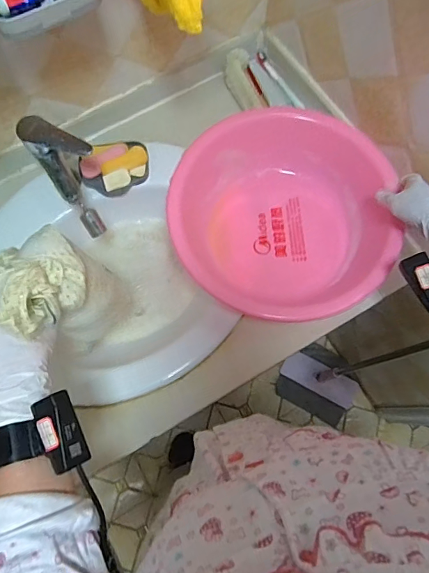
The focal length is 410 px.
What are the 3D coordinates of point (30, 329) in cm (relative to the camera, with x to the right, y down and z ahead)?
(-19.2, 4.5, 43.0)

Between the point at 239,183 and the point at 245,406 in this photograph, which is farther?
the point at 245,406

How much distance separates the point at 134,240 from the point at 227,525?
603 mm

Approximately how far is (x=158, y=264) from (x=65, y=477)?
45.0cm

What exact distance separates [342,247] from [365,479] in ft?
1.493

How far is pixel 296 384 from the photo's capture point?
4.437 ft

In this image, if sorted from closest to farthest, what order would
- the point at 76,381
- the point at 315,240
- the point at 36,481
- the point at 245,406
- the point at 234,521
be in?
the point at 234,521 → the point at 36,481 → the point at 76,381 → the point at 315,240 → the point at 245,406

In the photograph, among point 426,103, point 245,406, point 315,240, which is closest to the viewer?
point 426,103

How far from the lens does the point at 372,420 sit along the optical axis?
1323mm

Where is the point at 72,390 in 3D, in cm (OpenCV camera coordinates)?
(-21.2, 15.6, 62.0)

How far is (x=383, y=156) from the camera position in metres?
0.652

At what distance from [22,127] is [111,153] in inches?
6.59

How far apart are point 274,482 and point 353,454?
63 millimetres

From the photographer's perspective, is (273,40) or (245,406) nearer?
(273,40)

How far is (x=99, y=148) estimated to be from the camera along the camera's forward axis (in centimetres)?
73.3

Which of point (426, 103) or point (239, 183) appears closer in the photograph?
point (426, 103)

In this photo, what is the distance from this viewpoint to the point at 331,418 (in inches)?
52.91

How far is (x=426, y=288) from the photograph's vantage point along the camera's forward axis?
1.606 ft

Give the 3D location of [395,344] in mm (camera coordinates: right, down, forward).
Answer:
(457, 146, 1042)

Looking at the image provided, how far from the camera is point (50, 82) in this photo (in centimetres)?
65.4

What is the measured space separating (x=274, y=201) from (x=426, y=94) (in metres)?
0.272

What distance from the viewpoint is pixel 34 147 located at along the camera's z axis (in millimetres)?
616

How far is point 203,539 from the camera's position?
273 mm
